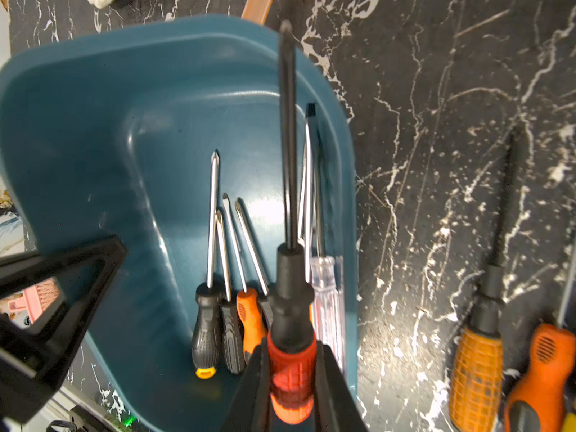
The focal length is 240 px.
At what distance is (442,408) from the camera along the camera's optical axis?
0.597ft

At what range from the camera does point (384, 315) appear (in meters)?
0.193

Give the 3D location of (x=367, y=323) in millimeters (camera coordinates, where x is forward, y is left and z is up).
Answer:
(199, -67, -84)

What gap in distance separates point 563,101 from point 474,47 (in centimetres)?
5.9

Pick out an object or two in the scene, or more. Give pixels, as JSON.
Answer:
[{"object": "screwdriver", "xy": [290, 296]}]

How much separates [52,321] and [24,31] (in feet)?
1.519

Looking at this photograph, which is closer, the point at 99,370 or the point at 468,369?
the point at 468,369

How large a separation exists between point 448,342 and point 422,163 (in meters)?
0.125

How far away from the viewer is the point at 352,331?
0.123 m

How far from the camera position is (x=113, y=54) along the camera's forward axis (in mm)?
107

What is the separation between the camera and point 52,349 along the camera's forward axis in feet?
0.410

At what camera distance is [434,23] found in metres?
0.160

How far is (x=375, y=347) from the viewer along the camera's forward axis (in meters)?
0.199

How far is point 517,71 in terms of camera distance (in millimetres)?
145

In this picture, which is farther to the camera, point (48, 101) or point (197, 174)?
point (197, 174)

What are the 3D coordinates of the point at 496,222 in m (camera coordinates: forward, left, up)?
(0.156, -0.139, -0.004)

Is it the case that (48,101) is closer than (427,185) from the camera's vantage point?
Yes

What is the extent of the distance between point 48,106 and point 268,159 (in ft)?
0.383
